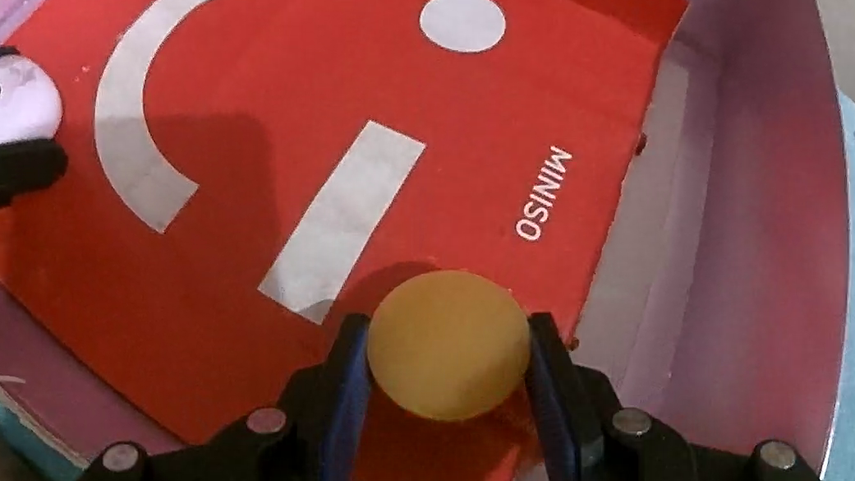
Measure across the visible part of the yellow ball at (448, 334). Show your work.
Real size ≈ 3.5 cm
Edge pixels: (448, 270), (448, 420)
Size in pixels = 420 - 270 = 150 px
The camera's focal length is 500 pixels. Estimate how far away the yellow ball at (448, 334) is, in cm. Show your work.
Distance = focal length × real size / size in pixels = 500 × 3.5 / 150 = 11.7 cm
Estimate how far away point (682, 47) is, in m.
0.198
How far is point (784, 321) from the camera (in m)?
0.097
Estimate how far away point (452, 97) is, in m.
0.168
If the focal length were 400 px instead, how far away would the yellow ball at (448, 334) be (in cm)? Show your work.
Distance = focal length × real size / size in pixels = 400 × 3.5 / 150 = 9.3 cm
